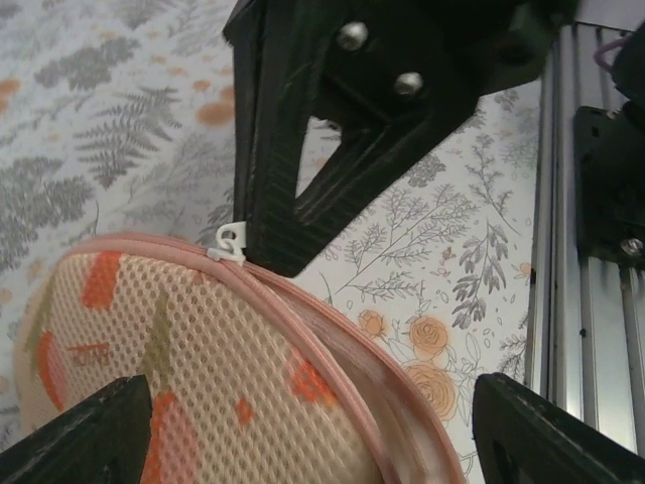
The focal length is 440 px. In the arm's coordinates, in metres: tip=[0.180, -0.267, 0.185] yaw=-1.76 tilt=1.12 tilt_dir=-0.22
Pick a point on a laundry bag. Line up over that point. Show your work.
Laundry bag: pixel (206, 372)
Spot straight below the gripper: (309, 407)
Offset right in the image ≈ -0.025 m
Offset up in the image ≈ 0.010 m
Image right, in the arm's axes = (cos(yaw), sin(yaw)) = (cos(-1.76), sin(-1.76)) = (-0.188, -0.982)
Image up, in the arm's axes = (-sin(yaw), cos(yaw)) = (0.982, -0.188)
Move = offset right · image right + offset up · image up = -0.025 · (-0.188, -0.982) + 0.010 · (0.982, -0.188) = (0.015, 0.023) m
Goal = tip + move = (0.180, -0.267) + (0.015, 0.023) = (0.195, -0.244) m
Length of the move = √(0.015² + 0.023²) = 0.027 m
Lined up already (within 0.02 m)? 0.027 ≥ 0.02, so no
